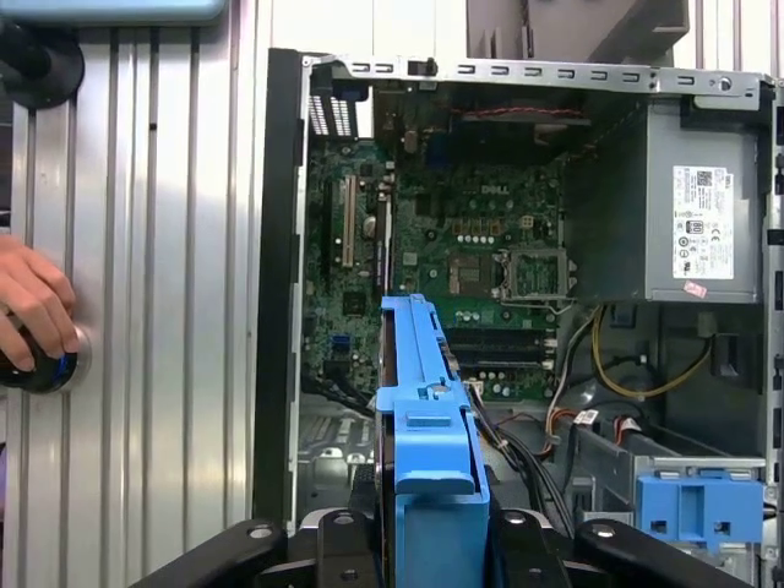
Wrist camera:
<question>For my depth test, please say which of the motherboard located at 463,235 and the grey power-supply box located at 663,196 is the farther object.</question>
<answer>motherboard</answer>
